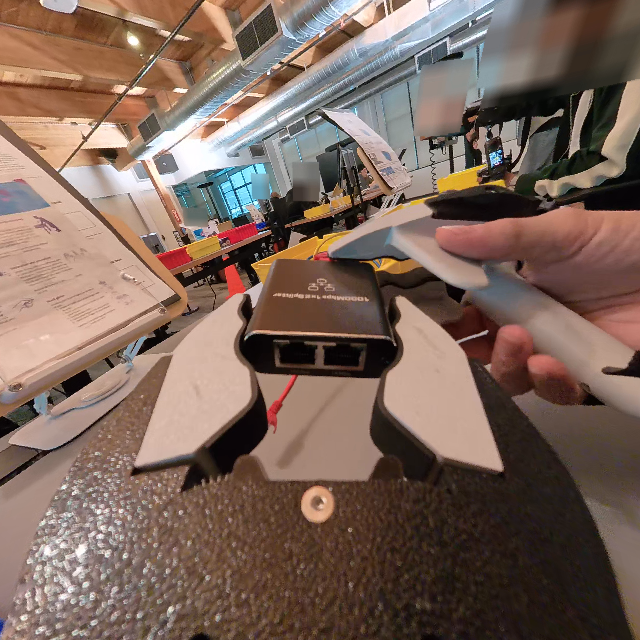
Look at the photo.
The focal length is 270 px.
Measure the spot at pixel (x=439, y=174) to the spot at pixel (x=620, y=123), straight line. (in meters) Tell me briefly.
Straight line: 4.95m.
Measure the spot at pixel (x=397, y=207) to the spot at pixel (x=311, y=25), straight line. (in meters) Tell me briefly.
Straight line: 3.65m.
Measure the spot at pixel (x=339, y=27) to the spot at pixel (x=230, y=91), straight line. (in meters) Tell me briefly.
Straight line: 1.81m.
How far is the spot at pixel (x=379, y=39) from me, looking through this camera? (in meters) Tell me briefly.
It's 4.18m away.
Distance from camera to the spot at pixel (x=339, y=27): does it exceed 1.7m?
Yes
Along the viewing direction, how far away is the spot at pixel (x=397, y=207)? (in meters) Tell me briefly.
Close to 0.83m.
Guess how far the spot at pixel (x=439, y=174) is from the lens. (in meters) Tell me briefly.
It's roughly 4.75m from the lens.
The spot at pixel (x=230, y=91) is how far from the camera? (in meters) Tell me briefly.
About 3.89m.
